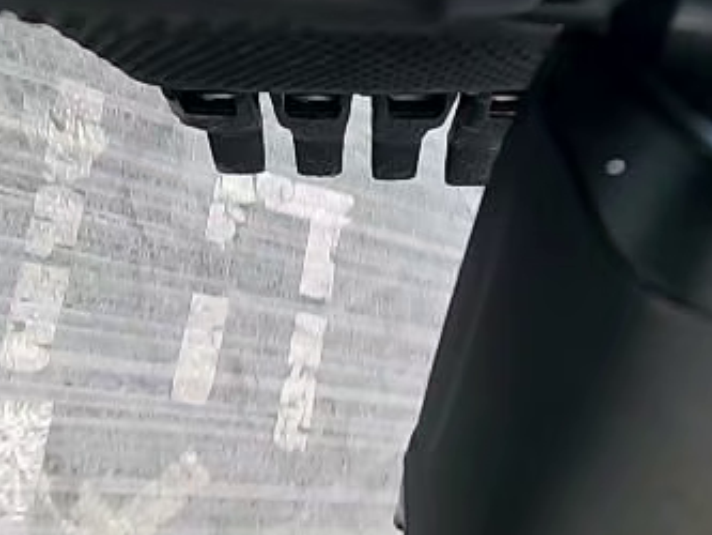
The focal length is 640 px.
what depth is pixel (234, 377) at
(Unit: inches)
About 26.6 inches
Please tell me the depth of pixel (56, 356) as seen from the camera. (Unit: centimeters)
About 58.4 centimeters
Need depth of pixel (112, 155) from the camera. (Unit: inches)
About 25.0 inches
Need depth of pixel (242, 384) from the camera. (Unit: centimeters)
About 68.2 centimeters
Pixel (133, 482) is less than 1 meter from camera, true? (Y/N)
Y
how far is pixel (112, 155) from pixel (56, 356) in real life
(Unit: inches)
About 7.9 inches
